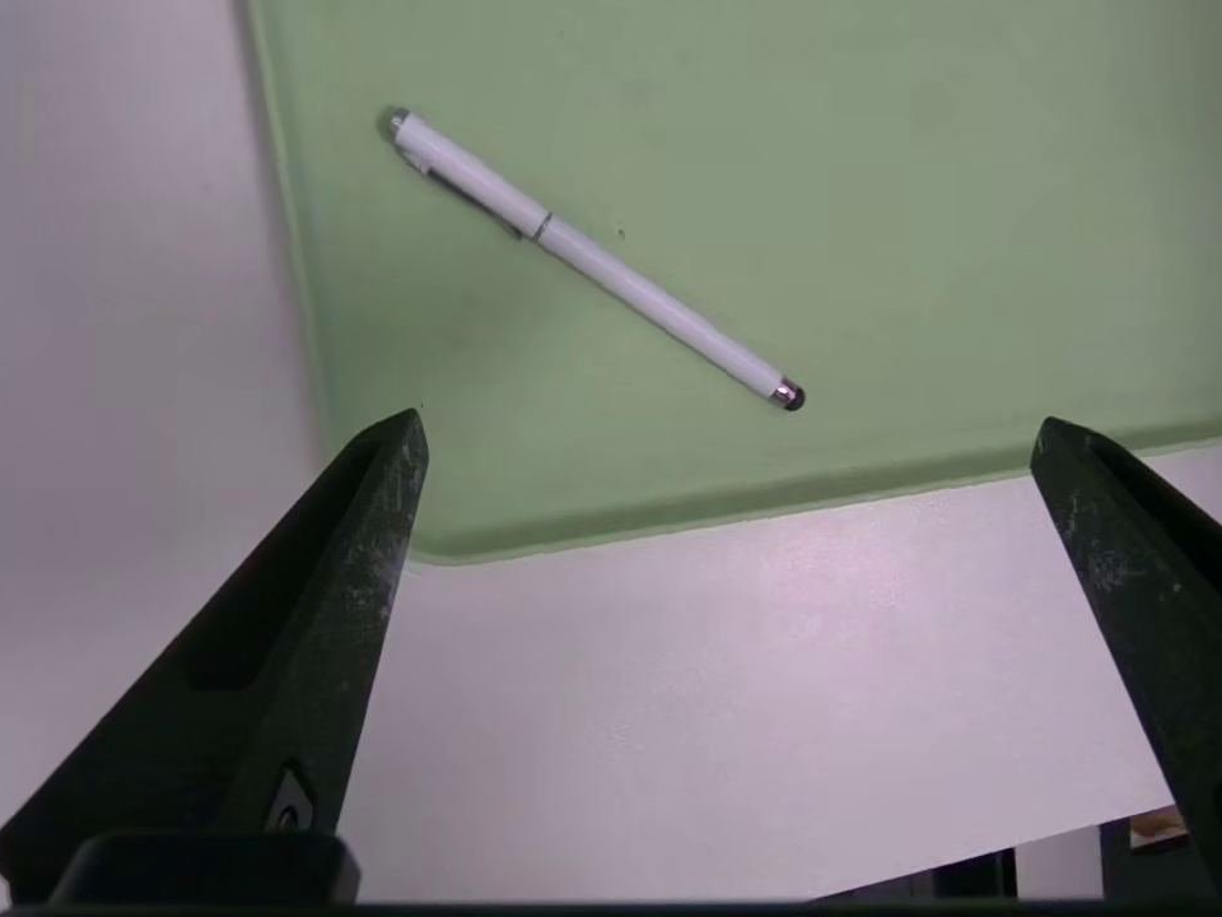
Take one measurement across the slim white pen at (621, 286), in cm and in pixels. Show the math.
Physical span ~ 13.8 cm
Endpoints: (388, 123), (796, 409)
Span in pixels = sqrt((796 - 388)**2 + (409 - 123)**2) = 498 px
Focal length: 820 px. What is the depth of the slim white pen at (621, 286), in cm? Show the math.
Depth = focal length * physical span / span in pixels = 820 * 13.8 / 498 = 22.7 cm
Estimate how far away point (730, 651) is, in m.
0.263
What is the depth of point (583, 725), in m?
0.255
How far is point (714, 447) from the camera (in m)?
0.251
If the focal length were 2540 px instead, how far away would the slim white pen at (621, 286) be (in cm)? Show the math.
Depth = focal length * physical span / span in pixels = 2540 * 13.8 / 498 = 70.4 cm
